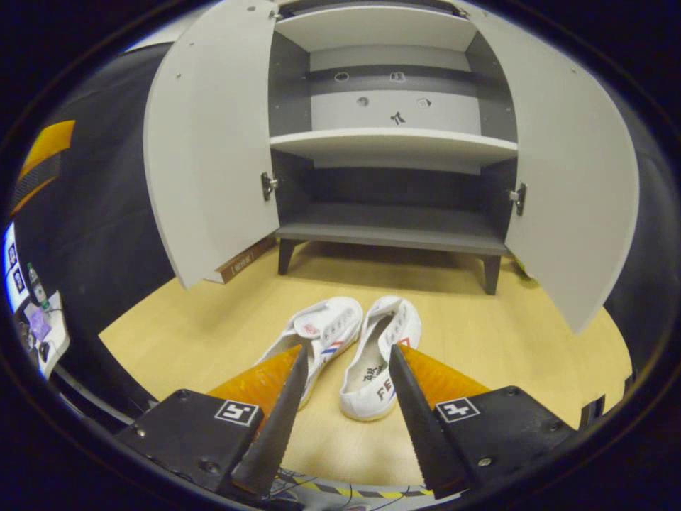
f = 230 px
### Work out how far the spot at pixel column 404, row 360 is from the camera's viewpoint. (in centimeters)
11.7 cm

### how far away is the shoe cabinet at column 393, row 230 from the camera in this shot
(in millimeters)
431 mm

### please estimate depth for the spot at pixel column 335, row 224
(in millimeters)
471 mm

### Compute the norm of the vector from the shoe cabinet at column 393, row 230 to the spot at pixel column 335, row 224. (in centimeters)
12.2 cm

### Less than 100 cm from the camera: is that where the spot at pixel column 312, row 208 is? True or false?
true

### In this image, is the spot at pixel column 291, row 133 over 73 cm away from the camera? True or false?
false

